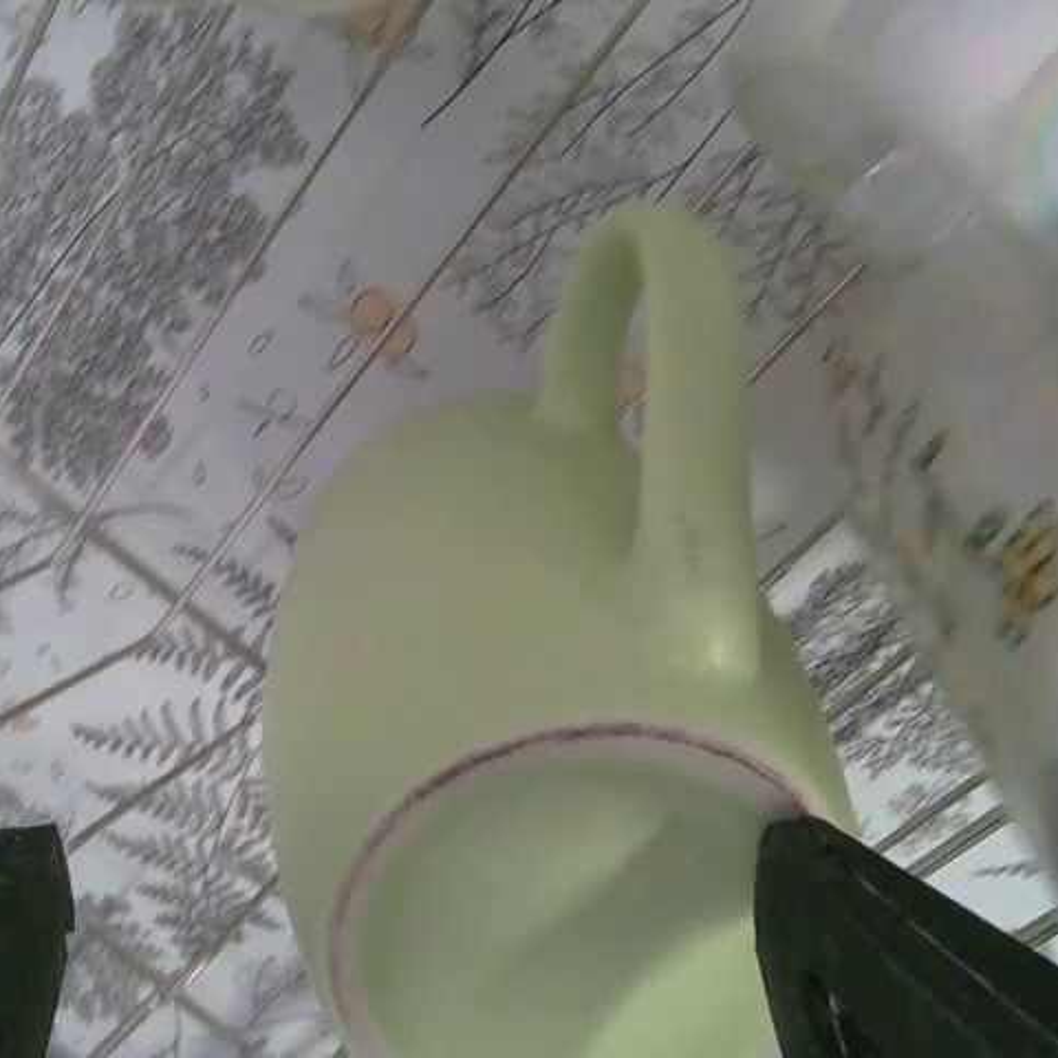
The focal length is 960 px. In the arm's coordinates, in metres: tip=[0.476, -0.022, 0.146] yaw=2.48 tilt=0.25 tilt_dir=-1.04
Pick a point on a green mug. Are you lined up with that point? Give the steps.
Green mug: pixel (545, 728)
Spot straight below the gripper: (408, 871)
Error right in the picture ~ 0.012 m
Error up in the picture ~ 0.017 m
Picture right, in the arm's axes = (cos(yaw), sin(yaw)) = (cos(2.48), sin(2.48)) = (-0.789, 0.614)
Picture up, in the arm's axes = (-sin(yaw), cos(yaw)) = (-0.614, -0.789)
Move = error right * picture right + error up * picture up = 0.012 * (-0.789, 0.614) + 0.017 * (-0.614, -0.789) = (-0.020, -0.006) m
Goal = tip + move = (0.476, -0.022) + (-0.020, -0.006) = (0.456, -0.028) m
Distance to move = sqrt((-0.020)**2 + (-0.006)**2) = 0.021 m
Lined up (within 0.02 m)? 0.021 >= 0.02, so no
